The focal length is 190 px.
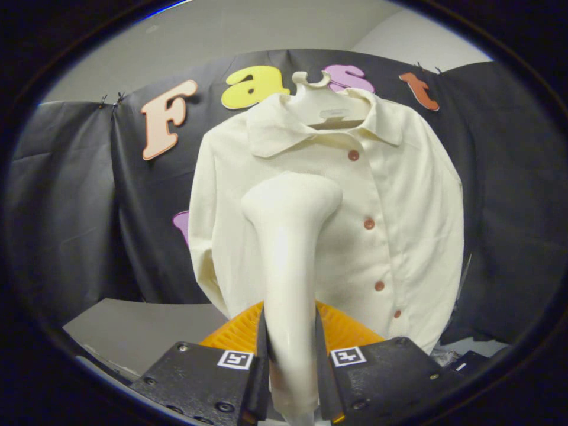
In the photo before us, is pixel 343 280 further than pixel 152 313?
No

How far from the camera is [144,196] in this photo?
541 mm

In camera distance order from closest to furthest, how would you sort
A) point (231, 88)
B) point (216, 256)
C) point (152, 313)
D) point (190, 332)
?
1. point (216, 256)
2. point (190, 332)
3. point (152, 313)
4. point (231, 88)

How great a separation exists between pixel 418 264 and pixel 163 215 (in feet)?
2.275

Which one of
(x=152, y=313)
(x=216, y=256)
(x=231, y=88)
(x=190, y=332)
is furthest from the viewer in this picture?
(x=231, y=88)

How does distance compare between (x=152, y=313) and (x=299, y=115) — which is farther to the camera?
(x=152, y=313)

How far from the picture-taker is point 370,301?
21.7cm

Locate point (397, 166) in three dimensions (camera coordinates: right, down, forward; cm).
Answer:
(15.5, -7.5, 22.7)

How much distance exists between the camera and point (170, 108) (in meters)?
0.492

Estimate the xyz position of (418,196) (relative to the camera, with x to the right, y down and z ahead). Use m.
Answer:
(0.190, -0.030, 0.226)

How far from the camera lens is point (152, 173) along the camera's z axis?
0.531 metres

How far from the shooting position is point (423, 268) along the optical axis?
0.225m

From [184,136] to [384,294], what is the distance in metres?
0.684

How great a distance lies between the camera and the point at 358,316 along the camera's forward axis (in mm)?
216

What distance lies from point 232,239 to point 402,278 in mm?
239

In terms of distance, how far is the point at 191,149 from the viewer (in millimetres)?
525

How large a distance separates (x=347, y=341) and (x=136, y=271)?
0.722 metres

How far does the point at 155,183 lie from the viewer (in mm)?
538

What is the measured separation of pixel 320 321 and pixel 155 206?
25.77 inches

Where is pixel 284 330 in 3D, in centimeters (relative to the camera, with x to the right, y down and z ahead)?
(-0.1, 7.9, 9.5)

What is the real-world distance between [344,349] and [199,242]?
0.691 feet

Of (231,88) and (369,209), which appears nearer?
(369,209)

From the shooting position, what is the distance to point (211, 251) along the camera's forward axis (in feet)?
0.727
